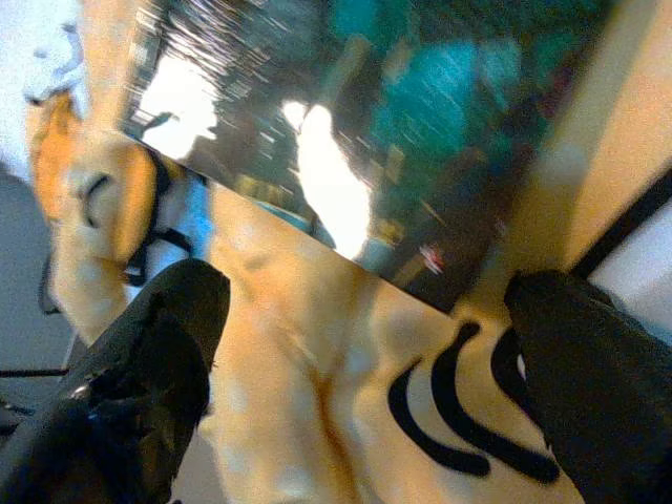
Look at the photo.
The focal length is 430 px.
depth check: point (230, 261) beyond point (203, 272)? yes
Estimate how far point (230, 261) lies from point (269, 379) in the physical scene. roughly 3.7 centimeters
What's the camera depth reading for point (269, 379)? roughly 12.5 centimeters
